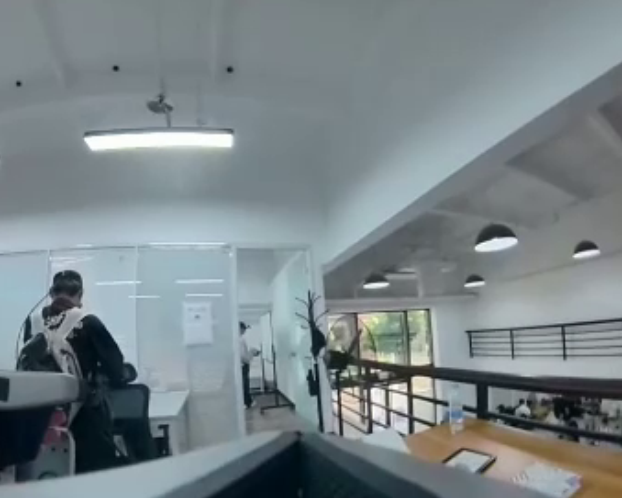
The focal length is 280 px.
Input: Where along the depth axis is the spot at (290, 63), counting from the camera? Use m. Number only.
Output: 2.453
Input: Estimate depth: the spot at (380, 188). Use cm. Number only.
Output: 238.5
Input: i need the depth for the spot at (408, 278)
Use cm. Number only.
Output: 586.4
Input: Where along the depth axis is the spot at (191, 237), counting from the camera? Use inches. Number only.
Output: 118.6
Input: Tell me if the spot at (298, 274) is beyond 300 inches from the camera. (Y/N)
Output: N
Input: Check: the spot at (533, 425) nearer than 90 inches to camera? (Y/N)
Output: Y
